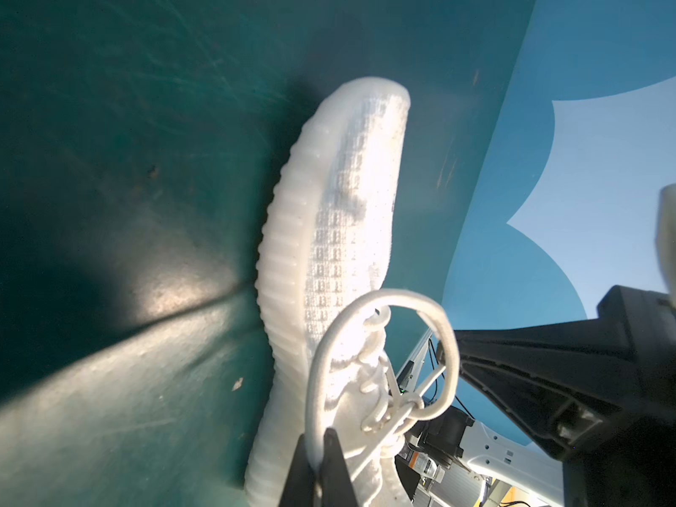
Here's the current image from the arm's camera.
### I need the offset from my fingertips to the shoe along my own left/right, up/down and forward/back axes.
right 0.005 meters / up 0.047 meters / forward 0.039 meters

